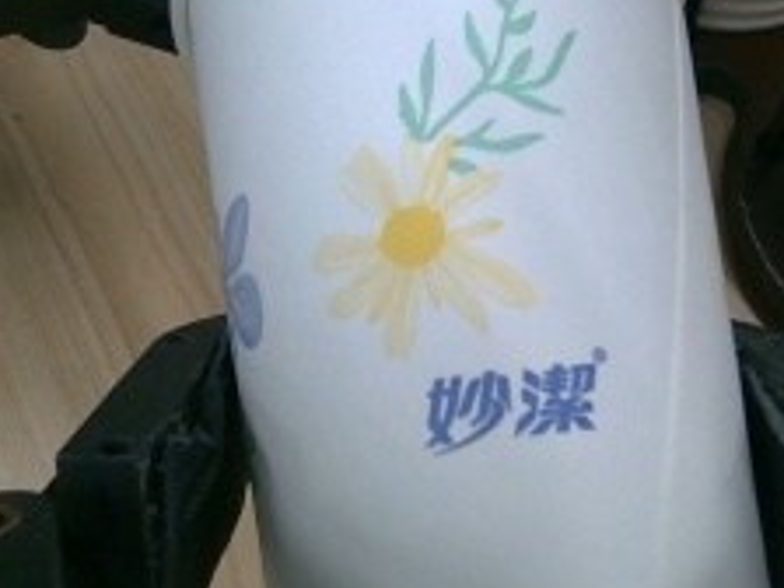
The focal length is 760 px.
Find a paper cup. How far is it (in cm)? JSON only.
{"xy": [435, 47], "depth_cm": 7.0}
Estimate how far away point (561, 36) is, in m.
0.071
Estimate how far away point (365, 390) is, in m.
0.072
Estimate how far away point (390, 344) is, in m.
0.071
